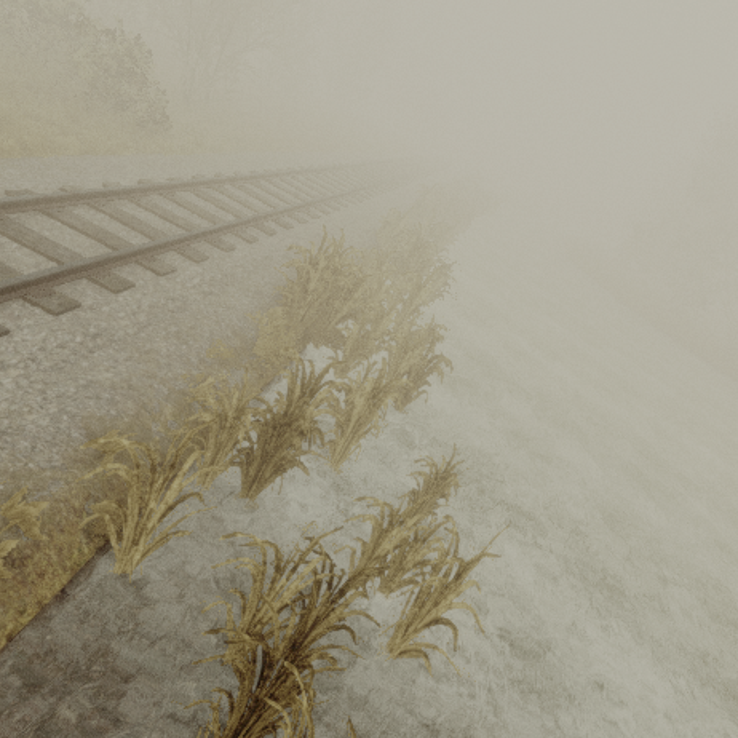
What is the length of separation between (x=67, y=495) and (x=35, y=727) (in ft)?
5.71

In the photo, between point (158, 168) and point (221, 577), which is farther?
point (158, 168)

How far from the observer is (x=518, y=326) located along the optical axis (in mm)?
18104

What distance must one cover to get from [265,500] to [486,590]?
10.2 ft

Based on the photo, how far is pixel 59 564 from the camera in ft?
15.0

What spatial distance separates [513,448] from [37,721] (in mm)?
8366

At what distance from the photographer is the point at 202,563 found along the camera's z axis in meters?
5.30

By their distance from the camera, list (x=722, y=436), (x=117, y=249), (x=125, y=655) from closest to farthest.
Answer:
(x=125, y=655), (x=117, y=249), (x=722, y=436)

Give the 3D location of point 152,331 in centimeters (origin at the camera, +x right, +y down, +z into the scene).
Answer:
(-280, -49, 707)

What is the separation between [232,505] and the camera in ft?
19.9

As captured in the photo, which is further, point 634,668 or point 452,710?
point 634,668

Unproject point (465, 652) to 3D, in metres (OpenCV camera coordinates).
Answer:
(1.11, 3.21, 5.68)

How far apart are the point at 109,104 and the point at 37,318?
12.8m

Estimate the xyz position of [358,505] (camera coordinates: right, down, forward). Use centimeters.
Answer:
(-11, 184, 692)

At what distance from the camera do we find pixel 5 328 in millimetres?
5681

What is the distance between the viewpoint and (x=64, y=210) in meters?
8.34

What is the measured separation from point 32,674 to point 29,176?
8232 mm

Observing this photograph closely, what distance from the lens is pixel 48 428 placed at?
16.8ft

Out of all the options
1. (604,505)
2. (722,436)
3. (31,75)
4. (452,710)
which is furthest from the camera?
(722,436)

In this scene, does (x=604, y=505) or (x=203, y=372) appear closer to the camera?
(x=203, y=372)

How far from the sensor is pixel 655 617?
300 inches
